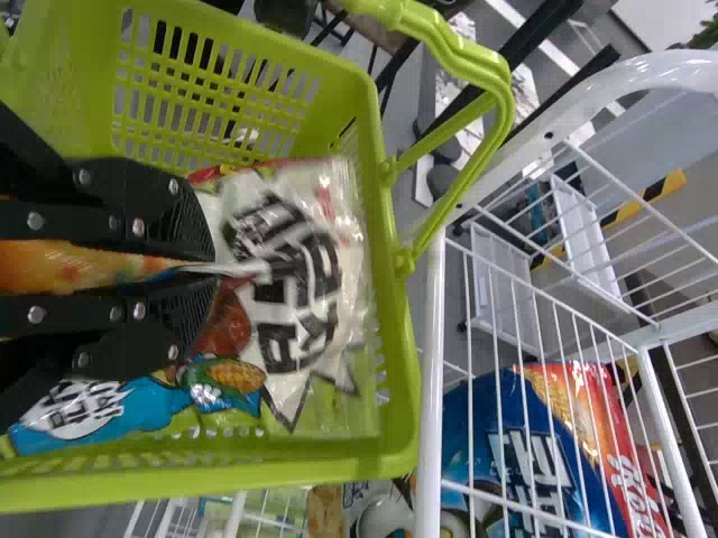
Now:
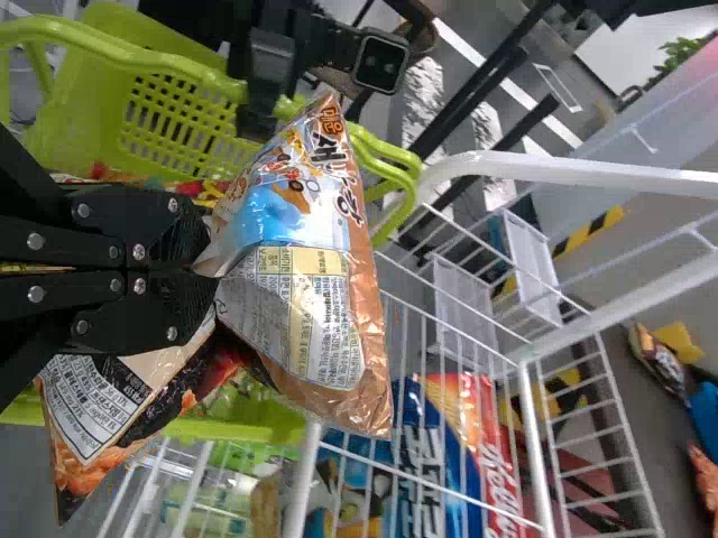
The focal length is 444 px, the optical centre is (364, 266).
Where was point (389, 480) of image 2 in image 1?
[495, 504]
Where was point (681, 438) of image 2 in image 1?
out of view
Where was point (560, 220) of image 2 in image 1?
[610, 186]
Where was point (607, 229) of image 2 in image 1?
[666, 196]
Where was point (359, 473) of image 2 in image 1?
[452, 490]
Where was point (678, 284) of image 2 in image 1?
out of view
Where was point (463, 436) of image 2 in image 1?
[589, 447]
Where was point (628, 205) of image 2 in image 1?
[692, 170]
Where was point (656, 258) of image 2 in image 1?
out of view
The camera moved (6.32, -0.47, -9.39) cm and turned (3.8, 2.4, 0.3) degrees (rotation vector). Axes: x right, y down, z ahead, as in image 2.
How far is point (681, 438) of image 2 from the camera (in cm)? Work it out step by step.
In image 1: out of view, so can't triangulate
Estimated depth ≈ 104.1 cm
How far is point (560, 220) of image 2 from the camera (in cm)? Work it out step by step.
In image 1: (610, 186)
Lens distortion: small
Corrected for the turn = (610, 186) rotated by (-3.8, -2.4, -0.3) degrees = (584, 216)
Shift in x = 584 - 560 = 24 px
Pixels from centre = 584 - 364 = 220 px
Depth = (focal length * move right - pixels from centre * move ahead) / shift = (444 * 6.32 - 220 * (-9.39)) / 24 = (2806.08 - (-2065.8)) / 24 = 4871.88 / 24 = 203.0 cm
